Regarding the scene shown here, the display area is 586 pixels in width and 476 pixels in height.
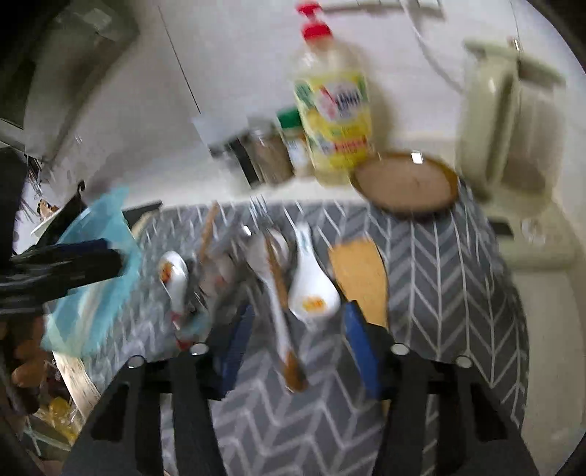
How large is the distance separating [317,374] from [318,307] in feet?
0.190

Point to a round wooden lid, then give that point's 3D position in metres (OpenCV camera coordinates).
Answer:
(404,185), at (0.140, -0.085, 0.266)

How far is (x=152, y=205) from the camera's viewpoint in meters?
0.471

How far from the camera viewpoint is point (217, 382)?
64 millimetres

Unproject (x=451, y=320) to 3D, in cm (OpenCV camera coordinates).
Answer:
(12.8, 5.9, 15.0)

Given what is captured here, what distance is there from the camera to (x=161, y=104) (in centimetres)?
34.3

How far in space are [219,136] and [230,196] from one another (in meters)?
0.116

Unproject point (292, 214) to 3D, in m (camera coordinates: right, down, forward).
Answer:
(-0.008, -0.046, 0.291)

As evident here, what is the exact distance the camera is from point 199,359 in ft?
0.223

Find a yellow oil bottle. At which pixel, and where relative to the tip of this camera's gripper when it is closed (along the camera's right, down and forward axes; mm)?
(333, 110), offset (40, -203, 100)

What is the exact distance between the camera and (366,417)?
0.400 ft

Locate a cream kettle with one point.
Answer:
[509,121]

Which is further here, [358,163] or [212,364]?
[358,163]

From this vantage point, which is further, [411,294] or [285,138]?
[285,138]

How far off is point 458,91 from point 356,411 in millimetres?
419

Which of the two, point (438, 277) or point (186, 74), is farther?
point (186, 74)

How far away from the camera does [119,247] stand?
0.252 m

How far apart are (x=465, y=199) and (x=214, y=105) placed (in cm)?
42.3

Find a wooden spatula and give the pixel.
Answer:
[360, 273]

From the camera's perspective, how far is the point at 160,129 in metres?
0.393

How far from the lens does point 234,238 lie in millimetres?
289
